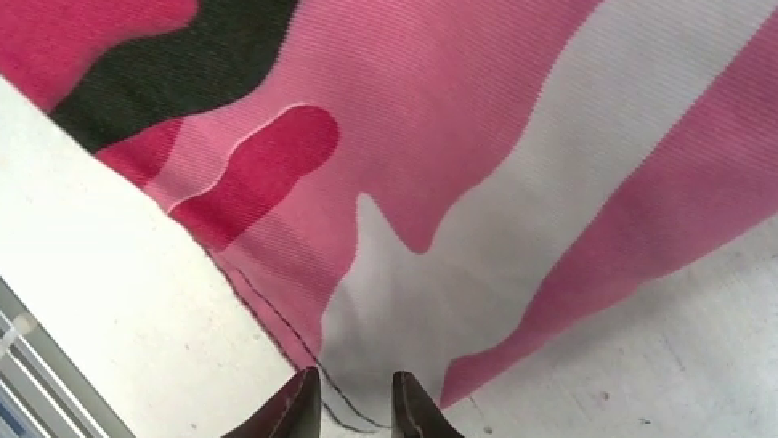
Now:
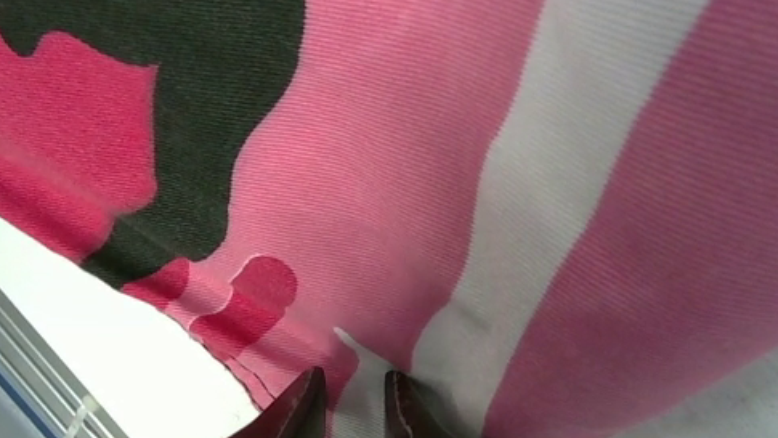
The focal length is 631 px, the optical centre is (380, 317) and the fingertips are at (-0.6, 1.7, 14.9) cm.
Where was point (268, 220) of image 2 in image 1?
[324, 66]
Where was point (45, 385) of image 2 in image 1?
out of view
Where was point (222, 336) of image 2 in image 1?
[205, 226]
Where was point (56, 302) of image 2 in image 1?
[0, 201]
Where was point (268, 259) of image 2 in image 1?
[312, 109]
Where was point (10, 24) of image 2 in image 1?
out of view
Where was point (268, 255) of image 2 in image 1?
[314, 105]
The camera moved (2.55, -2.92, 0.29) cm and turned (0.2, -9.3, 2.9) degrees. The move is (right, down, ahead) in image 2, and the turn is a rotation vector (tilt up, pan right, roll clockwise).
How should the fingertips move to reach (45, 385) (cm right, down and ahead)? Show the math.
Same point in image 1: out of view, so can't triangulate
Depth by eye ≈ 31.1 cm
Right of the camera ≈ -16.7 cm
Down from the camera ≈ 3.4 cm
From the fingertips = (right, down, depth) - fingertips = (-16.7, 3.4, 31.1) - (-0.6, 1.7, 14.9) = (-16.1, 1.7, 16.2) cm
Would closing now pinch that exact spot? no
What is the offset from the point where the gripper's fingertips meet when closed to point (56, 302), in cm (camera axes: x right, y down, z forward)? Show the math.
Same point in image 1: (0, 201)
Lens distortion: small
With the camera's turn undone = (0, 201) rotated by (-0.2, 9.3, -2.9) degrees = (124, 228)
Parallax in y = 228 - 302 = -74 px
Pixels from centre = 228 - 317 = -89 px
Depth = (focal length * move down - pixels from centre * move ahead) / parallax = (631 * (-2.92) - (-89) * 0.29) / (-74) = (-1842.52 - (-25.81)) / (-74) = -1816.71 / (-74) = 24.6 cm
Right of the camera = (x - centre x) * depth / focal length = (56 - 380) * 24.6 / 631 = -12.6 cm
Down from the camera = (y - centre y) * depth / focal length = (302 - 317) * 24.6 / 631 = -0.6 cm
From the fingertips = (right, down, depth) - fingertips = (-12.6, -0.6, 24.6) - (-0.6, 1.7, 14.9) = (-12.0, -2.3, 9.7) cm
Would closing now pinch that exact spot? no
